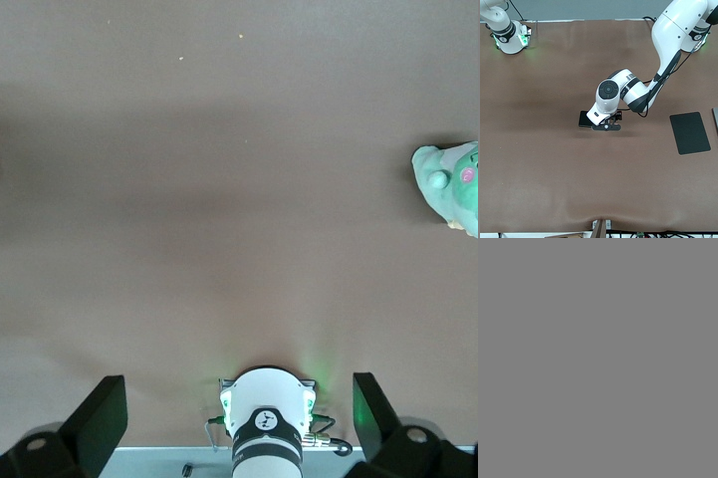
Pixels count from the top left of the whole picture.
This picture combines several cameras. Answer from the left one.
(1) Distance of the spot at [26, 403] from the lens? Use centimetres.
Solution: About 83.8 cm
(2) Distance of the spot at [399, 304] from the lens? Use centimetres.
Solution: About 65.4 cm
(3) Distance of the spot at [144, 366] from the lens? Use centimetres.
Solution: About 76.2 cm
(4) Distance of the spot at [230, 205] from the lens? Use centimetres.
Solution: About 59.8 cm
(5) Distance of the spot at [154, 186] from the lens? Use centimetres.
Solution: About 59.6 cm
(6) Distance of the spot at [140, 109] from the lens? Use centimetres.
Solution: About 54.7 cm
